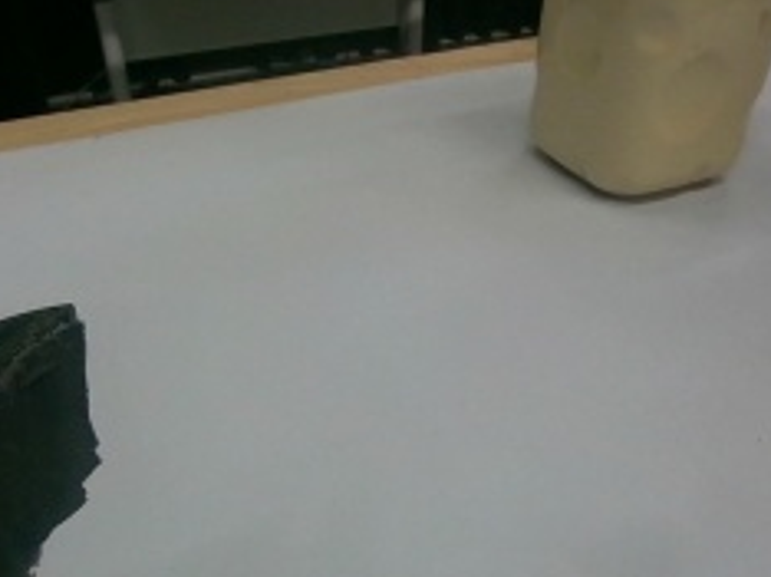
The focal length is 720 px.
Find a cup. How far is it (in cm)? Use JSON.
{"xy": [667, 4], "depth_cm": 27.5}
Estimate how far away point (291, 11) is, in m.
1.714
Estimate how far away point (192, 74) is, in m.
1.715
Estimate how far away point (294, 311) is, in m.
0.262
